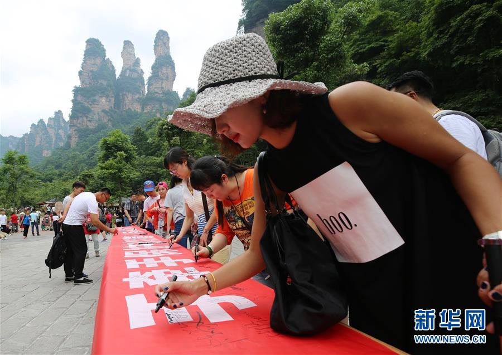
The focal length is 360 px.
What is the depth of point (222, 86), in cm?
100.6
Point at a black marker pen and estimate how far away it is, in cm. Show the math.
Position in the image: (164, 296)
Edge pixels: (155, 312), (175, 275)
Apparent size = sqrt((175 - 155)^2 + (312 - 275)^2) = 42 px
Actual size: about 13.0 cm
Depth = focal length * actual size / apparent size = 360 * 13.0 / 42 = 111.4 cm
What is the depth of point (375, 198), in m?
0.948
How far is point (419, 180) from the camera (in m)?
0.923
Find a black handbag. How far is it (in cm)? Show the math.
Position in the image: (299, 270)
Edge pixels: (261, 153), (318, 332)
Apparent size = sqrt((318 - 261)^2 + (332 - 153)^2) = 188 px
Actual size: about 52.0 cm
Depth = focal length * actual size / apparent size = 360 * 52.0 / 188 = 99.6 cm
